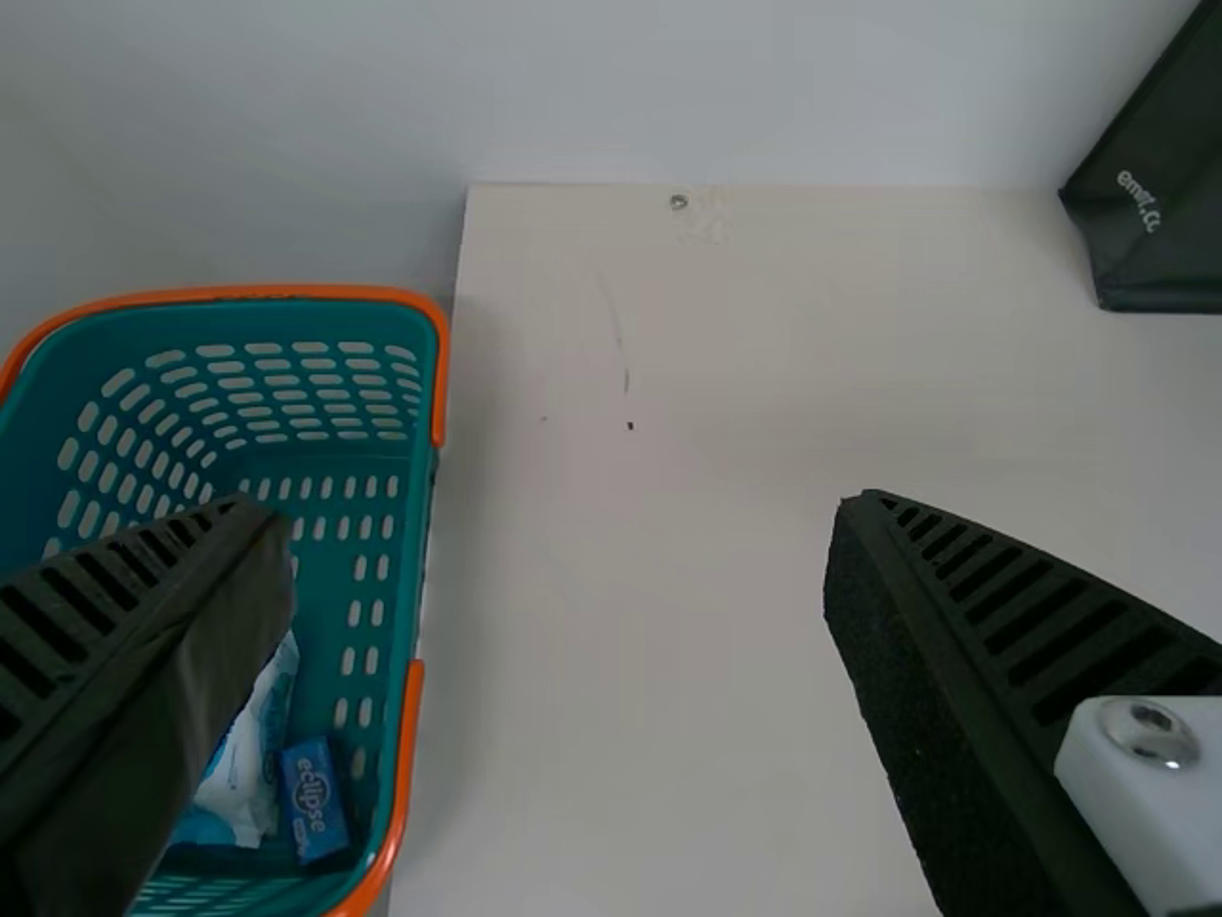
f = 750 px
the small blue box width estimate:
38 mm
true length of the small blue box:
76 mm
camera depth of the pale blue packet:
489 mm
